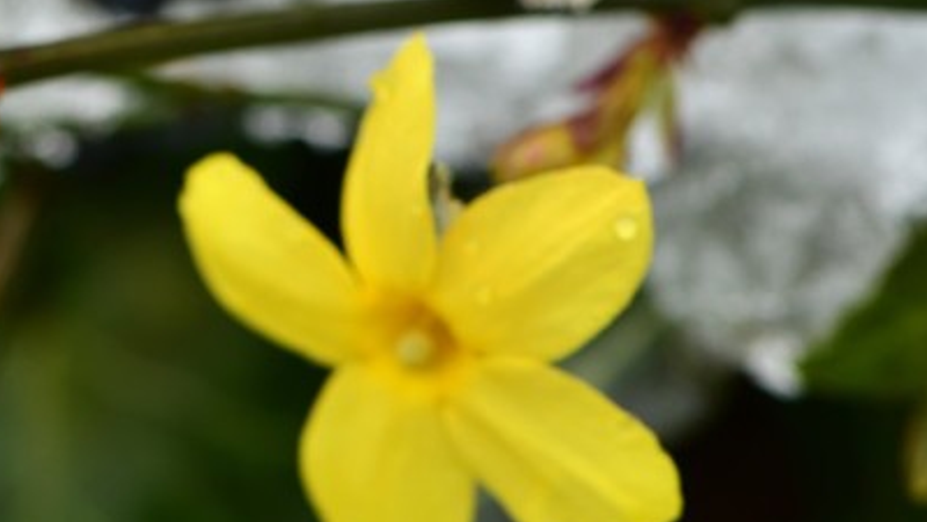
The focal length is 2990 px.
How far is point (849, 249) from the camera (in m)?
0.158
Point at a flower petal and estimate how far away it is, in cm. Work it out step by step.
Position in the image: (395, 177)
Edge pixels: (385, 288), (413, 35)
Size in pixels = √((413 − 385)² + (288 − 35)²) = 255 px
True size ≈ 1.0 cm
Distance = focal length × true size ÷ size in pixels = 2990 × 1.0 ÷ 255 = 11.7 cm
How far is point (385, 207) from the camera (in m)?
0.123
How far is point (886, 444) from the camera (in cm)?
16.5
